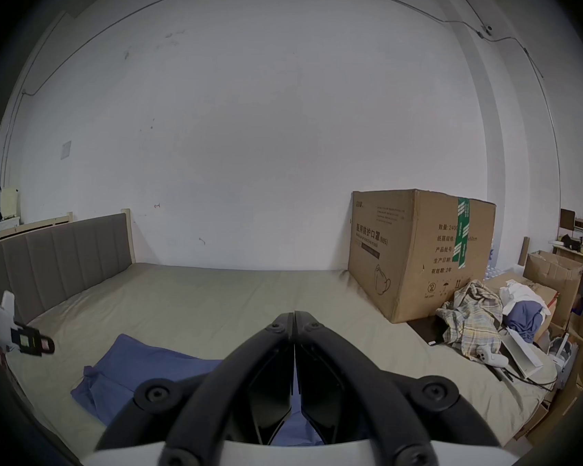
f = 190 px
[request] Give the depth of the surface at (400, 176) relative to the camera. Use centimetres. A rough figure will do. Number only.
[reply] 110
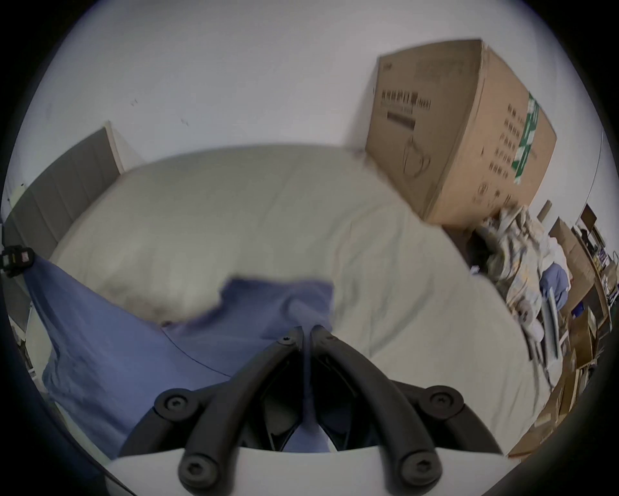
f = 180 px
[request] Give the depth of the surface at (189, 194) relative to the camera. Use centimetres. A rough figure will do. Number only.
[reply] 43
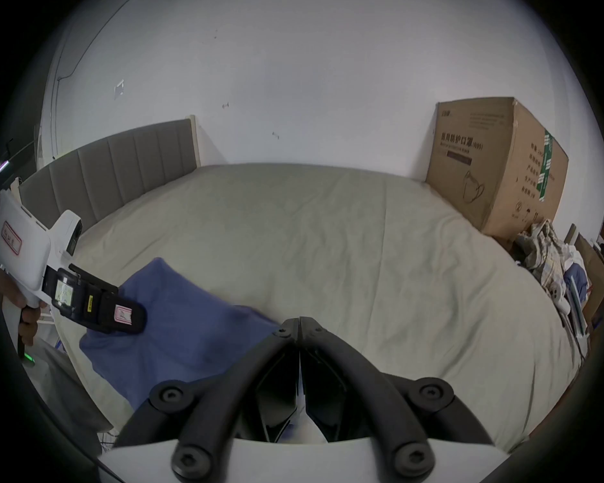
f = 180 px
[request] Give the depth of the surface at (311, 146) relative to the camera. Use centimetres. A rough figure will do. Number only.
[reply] 96
